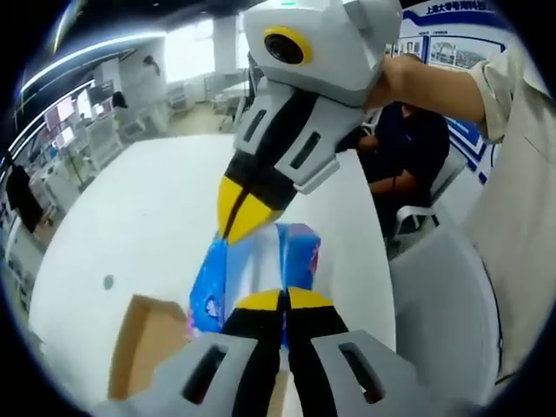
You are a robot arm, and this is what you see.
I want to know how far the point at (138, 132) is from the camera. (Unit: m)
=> about 2.093m
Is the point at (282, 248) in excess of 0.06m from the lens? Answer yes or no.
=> yes
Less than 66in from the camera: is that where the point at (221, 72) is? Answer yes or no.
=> no
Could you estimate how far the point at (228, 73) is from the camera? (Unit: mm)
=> about 3472mm
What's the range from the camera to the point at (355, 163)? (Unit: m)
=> about 0.582m
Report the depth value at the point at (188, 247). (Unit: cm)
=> about 33.6cm
